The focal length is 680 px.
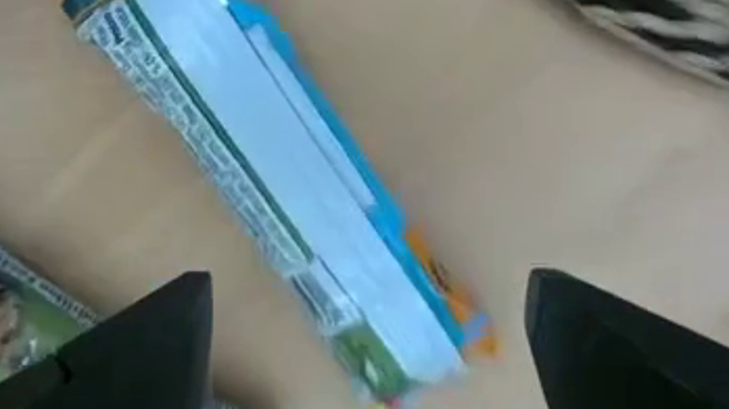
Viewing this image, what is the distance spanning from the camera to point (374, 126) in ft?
0.534

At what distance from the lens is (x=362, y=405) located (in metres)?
0.185

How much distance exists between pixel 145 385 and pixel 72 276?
0.095 metres

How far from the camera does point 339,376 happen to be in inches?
7.13

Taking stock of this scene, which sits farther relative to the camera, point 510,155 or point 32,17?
point 510,155

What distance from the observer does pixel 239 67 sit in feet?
0.435

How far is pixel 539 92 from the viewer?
0.168 meters

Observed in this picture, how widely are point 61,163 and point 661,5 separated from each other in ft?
0.466

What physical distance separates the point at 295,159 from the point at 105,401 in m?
0.083

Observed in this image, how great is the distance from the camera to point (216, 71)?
132 millimetres

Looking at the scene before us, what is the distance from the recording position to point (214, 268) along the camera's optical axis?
16.4cm

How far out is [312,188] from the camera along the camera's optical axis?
0.474 ft

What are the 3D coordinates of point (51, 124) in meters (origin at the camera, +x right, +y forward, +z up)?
(-0.071, 0.146, 0.018)

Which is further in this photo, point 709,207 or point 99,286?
point 709,207

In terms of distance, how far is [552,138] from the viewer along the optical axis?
0.174m

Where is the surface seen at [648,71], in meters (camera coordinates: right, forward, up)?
(0.068, 0.172, 0.033)

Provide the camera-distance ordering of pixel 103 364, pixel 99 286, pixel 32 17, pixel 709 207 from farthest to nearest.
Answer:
1. pixel 709 207
2. pixel 99 286
3. pixel 32 17
4. pixel 103 364

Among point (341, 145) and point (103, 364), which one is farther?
point (341, 145)

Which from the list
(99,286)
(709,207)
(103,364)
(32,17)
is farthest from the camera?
(709,207)

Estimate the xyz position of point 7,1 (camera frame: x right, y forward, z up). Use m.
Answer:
(-0.077, 0.136, 0.044)

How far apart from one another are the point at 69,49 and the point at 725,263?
179 mm

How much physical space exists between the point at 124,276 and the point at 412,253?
0.228 ft
